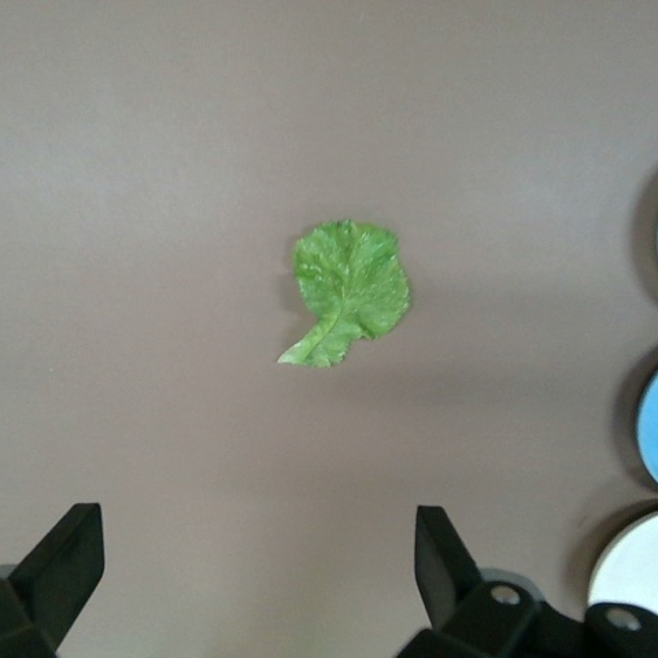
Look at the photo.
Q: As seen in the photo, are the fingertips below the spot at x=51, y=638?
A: no
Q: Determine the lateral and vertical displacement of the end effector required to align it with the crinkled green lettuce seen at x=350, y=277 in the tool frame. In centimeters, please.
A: 6.8 to the right; 8.7 up
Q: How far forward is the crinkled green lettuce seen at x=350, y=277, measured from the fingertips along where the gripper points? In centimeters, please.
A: 38.3
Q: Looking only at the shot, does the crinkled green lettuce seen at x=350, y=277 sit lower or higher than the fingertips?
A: higher
